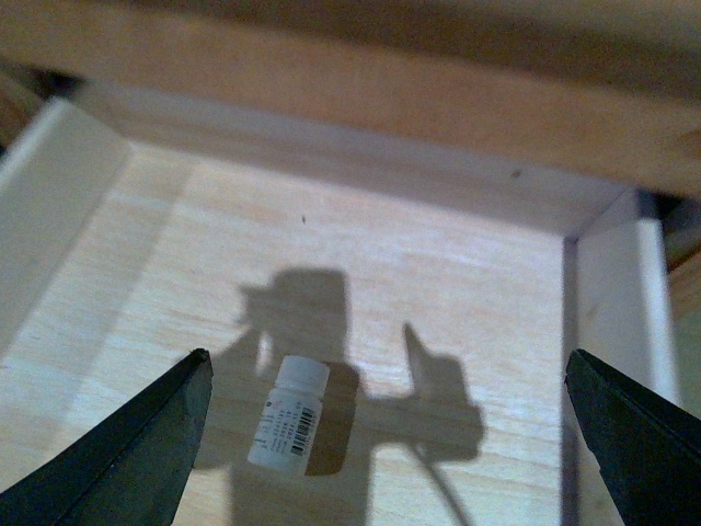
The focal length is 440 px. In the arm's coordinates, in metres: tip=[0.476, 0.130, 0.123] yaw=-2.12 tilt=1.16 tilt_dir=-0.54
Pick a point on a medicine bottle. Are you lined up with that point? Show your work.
Medicine bottle: at (290, 429)
Going straight down, the gripper lands at: (364, 490)
Error right in the picture ≈ -0.037 m
Error up in the picture ≈ 0.020 m
Picture right, in the arm's axes = (cos(yaw), sin(yaw)) = (cos(-2.12), sin(-2.12)) = (-0.522, -0.853)
Picture up, in the arm's axes = (-sin(yaw), cos(yaw)) = (0.853, -0.522)
Move = error right · picture right + error up · picture up = -0.037 · (-0.522, -0.853) + 0.020 · (0.853, -0.522) = (0.036, 0.021) m
New position = tip + move = (0.476, 0.130) + (0.036, 0.021) = (0.512, 0.151) m
Distance to move = √(0.036² + 0.021²) = 0.042 m
Lined up (within 0.02 m)? 0.042 ≥ 0.02, so no
